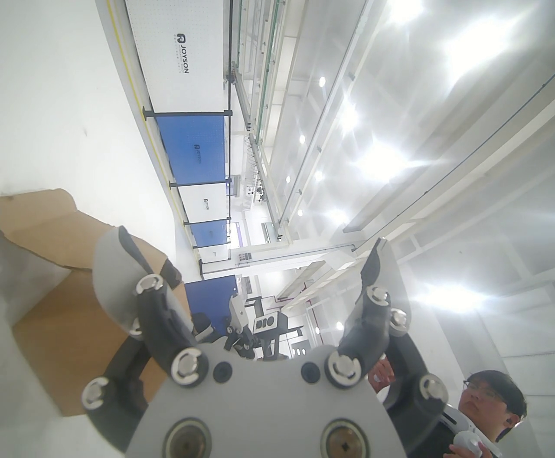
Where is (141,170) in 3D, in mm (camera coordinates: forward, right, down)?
(416, -263, -118)

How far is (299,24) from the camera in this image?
451.0cm

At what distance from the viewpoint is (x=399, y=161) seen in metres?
4.310

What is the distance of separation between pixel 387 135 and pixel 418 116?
1.992 ft

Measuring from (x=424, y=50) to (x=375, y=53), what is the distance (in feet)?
2.631

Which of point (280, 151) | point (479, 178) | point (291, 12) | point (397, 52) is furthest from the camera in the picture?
point (280, 151)

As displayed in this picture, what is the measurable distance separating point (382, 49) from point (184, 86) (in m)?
3.498

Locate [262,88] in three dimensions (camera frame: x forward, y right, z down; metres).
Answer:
(5.493, -0.188, -3.778)

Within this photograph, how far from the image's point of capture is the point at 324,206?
6068 mm

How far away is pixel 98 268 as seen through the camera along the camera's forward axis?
8.1 centimetres

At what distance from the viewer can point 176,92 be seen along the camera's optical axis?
2.553 m

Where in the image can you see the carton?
(64, 312)

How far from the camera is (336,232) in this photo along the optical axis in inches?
246.44

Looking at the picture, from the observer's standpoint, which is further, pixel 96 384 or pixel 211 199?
pixel 211 199

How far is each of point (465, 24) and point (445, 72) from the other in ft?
2.339

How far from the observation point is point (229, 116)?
2978 millimetres

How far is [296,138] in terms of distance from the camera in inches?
231.65

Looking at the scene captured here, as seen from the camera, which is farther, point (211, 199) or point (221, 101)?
point (211, 199)
